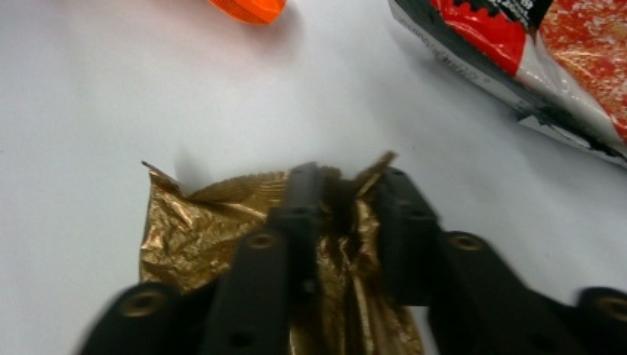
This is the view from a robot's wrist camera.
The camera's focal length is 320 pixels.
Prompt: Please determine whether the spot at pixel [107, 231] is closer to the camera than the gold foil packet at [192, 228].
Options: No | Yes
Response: No

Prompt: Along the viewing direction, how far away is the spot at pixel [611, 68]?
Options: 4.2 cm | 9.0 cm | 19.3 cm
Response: 9.0 cm

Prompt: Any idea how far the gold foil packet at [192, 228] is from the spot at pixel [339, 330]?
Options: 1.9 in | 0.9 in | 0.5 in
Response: 1.9 in

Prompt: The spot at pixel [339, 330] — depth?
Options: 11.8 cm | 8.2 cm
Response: 8.2 cm

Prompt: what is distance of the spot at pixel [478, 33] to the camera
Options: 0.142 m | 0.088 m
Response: 0.088 m

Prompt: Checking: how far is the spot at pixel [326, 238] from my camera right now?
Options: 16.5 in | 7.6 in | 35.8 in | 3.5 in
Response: 3.5 in

